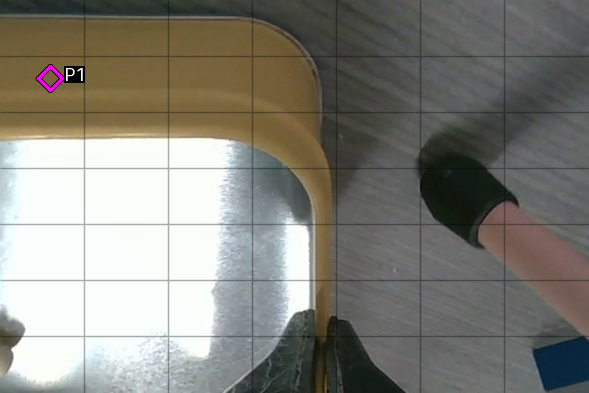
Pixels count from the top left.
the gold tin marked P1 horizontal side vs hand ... left
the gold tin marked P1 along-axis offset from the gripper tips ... 0.014 meters
